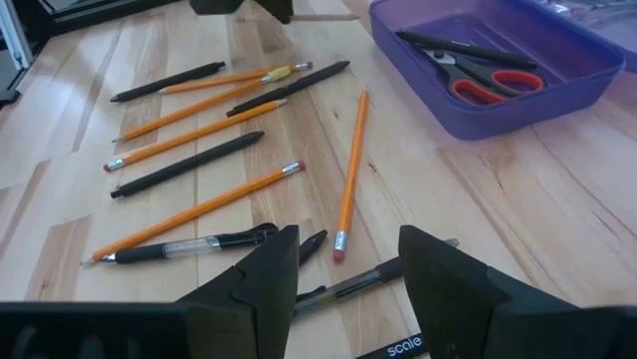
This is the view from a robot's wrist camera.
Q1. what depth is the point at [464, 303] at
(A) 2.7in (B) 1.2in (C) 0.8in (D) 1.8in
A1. (A) 2.7in

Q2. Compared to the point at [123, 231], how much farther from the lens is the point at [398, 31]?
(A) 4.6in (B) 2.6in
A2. (A) 4.6in

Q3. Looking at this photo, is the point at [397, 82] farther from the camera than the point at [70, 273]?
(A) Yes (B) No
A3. (A) Yes

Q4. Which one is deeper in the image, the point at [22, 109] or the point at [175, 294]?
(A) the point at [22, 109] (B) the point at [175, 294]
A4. (A) the point at [22, 109]

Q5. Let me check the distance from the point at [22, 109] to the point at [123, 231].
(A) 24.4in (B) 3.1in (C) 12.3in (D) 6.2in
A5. (C) 12.3in

